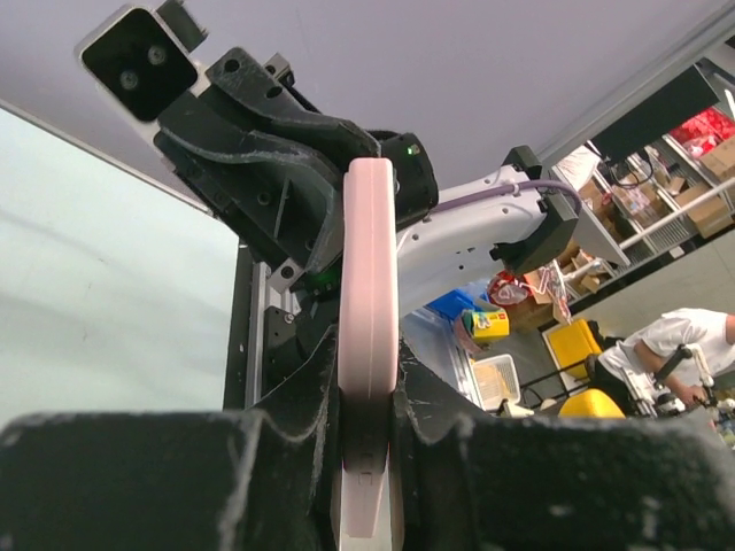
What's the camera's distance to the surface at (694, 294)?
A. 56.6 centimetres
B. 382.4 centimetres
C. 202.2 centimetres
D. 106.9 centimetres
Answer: B
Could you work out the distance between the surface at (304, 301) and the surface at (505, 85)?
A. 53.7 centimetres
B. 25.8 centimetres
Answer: A
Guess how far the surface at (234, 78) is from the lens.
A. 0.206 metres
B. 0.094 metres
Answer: A
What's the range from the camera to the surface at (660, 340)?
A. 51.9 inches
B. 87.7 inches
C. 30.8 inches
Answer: B
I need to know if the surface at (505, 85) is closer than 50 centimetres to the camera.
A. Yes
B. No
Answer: B
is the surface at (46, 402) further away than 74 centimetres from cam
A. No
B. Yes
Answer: A
